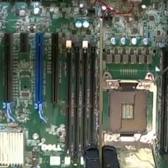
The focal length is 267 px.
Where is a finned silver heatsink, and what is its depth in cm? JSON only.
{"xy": [7, 148], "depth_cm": 34.6}
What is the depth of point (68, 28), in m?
0.348
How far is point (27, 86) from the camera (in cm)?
35.2
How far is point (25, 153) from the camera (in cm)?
35.5
